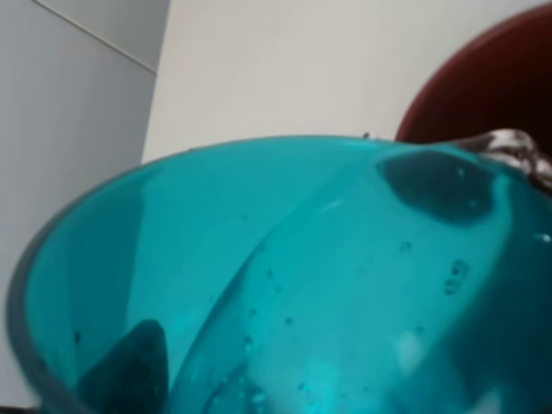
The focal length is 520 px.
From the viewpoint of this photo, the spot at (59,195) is 49.7 cm away.
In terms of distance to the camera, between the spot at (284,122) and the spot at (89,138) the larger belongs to the spot at (89,138).
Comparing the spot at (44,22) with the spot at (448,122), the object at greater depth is the spot at (44,22).
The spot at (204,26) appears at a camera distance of 47.3 cm.
